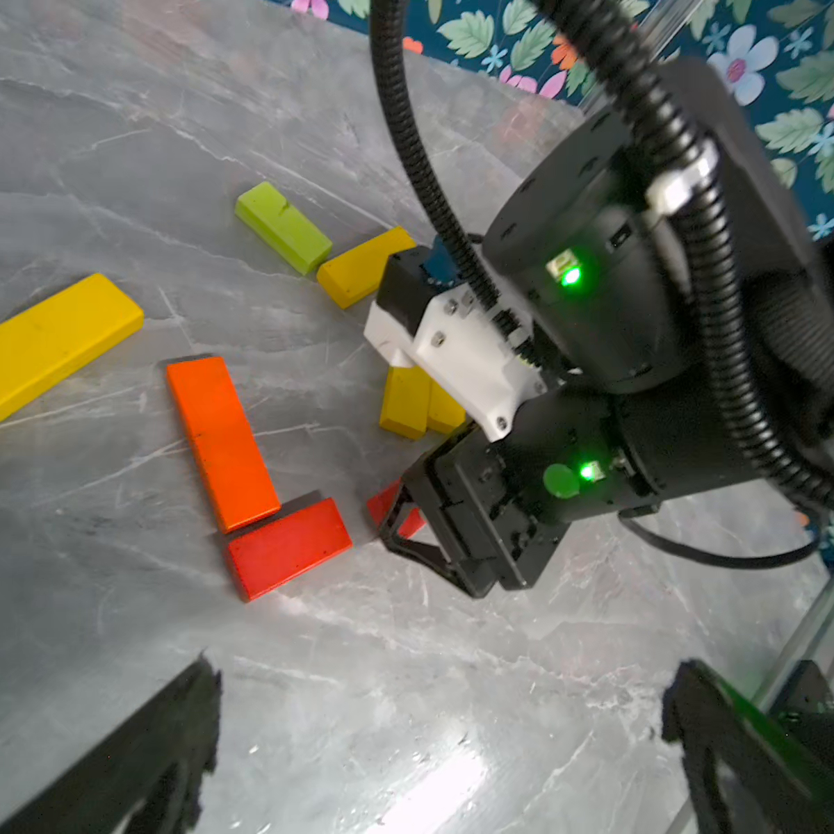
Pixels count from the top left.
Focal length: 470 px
Expressed in the hand's own frame, the displacement to the slanted yellow block at pixel (350, 276) is 7.6 centimetres to the left, 2.2 centimetres up and 28.3 centimetres forward.
Measured from the fingertips, the red block at pixel (304, 540) is 17.4 centimetres away.
